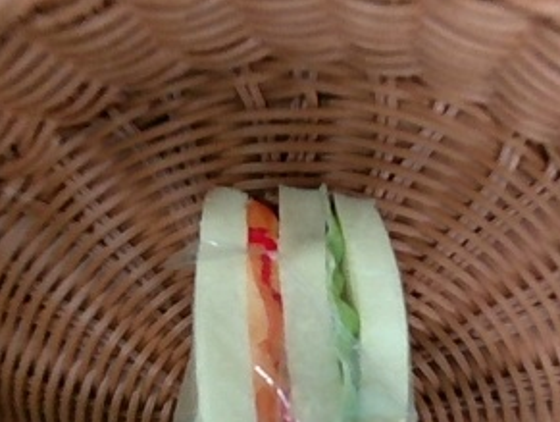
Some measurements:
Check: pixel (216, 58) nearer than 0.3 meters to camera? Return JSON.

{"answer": true}

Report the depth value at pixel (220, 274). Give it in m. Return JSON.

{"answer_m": 0.182}

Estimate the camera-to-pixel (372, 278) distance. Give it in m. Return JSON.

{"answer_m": 0.183}

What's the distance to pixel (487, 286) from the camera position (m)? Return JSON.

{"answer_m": 0.211}

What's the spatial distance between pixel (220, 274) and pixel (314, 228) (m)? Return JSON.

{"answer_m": 0.027}

